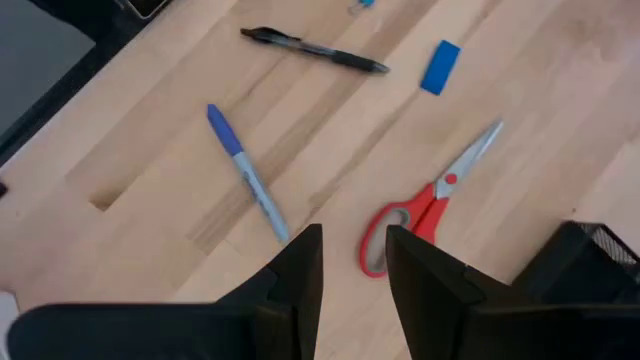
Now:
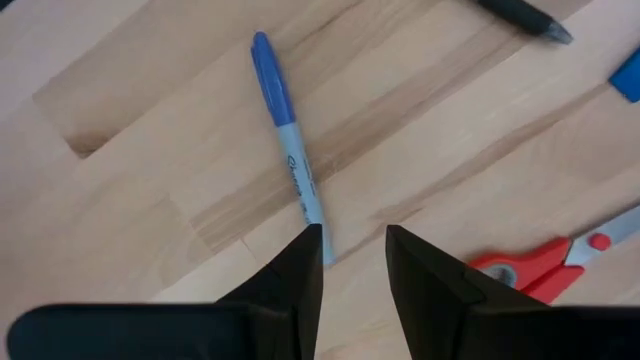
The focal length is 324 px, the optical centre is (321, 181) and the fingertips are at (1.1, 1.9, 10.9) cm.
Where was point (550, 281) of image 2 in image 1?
[431, 211]
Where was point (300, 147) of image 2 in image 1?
[250, 165]
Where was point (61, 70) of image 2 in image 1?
[84, 154]
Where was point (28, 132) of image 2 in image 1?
[62, 201]
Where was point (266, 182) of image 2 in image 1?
[232, 196]
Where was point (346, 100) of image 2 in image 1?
[272, 132]
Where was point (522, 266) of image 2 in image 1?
[411, 207]
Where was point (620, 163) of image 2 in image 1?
[446, 129]
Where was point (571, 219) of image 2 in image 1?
[432, 169]
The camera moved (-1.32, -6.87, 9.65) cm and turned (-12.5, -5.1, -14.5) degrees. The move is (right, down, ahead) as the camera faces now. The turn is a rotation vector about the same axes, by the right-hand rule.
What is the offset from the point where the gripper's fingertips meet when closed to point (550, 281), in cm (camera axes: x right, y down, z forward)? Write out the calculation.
Match in image 1: (431, 211)
Lens distortion: small
Corrected for the turn = (431, 211) rotated by (12.5, 5.1, 14.5) degrees = (461, 172)
Parallax in y = 172 - 281 = -109 px
Pixels from centre = 172 - 181 = -9 px
Depth = (focal length * move down - pixels from centre * move ahead) / parallax = (324 * (-6.87) - (-9) * 9.65) / (-109) = (-2225.88 - (-86.85)) / (-109) = -2139.03 / (-109) = 19.6 cm
Right of the camera: about 14.1 cm
Down from the camera: about 6.1 cm
Offset = (right, down, depth) - fingertips = (14.1, 6.1, 19.6) - (1.1, 1.9, 10.9) = (13.0, 4.2, 8.7) cm
Between the fingers? no
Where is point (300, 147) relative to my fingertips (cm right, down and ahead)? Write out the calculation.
Match in image 1: (250, 165)
Lens distortion: small
Corrected for the turn = (250, 165) rotated by (12.5, 5.1, 14.5) degrees = (293, 79)
Parallax in y = 79 - 147 = -68 px
Pixels from centre = 79 - 181 = -102 px
Depth = (focal length * move down - pixels from centre * move ahead) / parallax = (324 * (-6.87) - (-102) * 9.65) / (-68) = (-2225.88 - (-984.3)) / (-68) = -1241.58 / (-68) = 18.3 cm
Right of the camera = (x - centre x) * depth / focal length = (300 - 321) * 18.3 / 324 = -1.2 cm
Down from the camera = (y - centre y) * depth / focal length = (147 - 181) * 18.3 / 324 = -1.9 cm
Offset = (right, down, depth) - fingertips = (-1.2, -1.9, 18.3) - (1.1, 1.9, 10.9) = (-2.3, -3.8, 7.4) cm
Between the fingers? no
